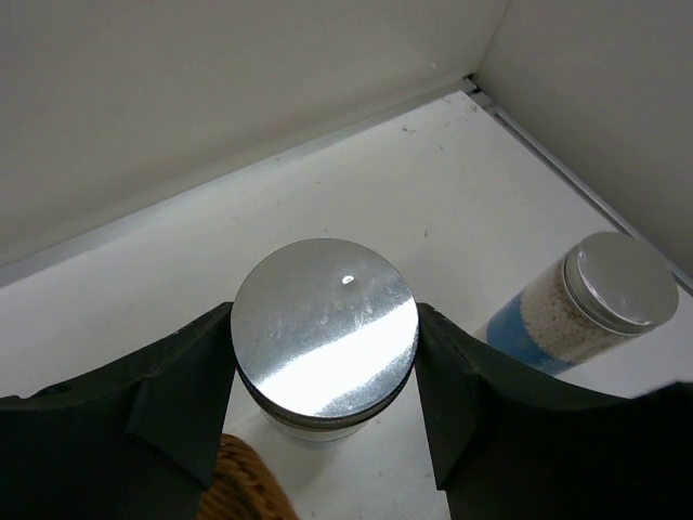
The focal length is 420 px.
<question>will need to grip the silver cap at (326, 316), how wide is it</question>
<answer>about 5.5 centimetres</answer>
<question>What distance is the silver cap at (326, 316) from the camera at?</question>
<answer>about 12.8 centimetres</answer>
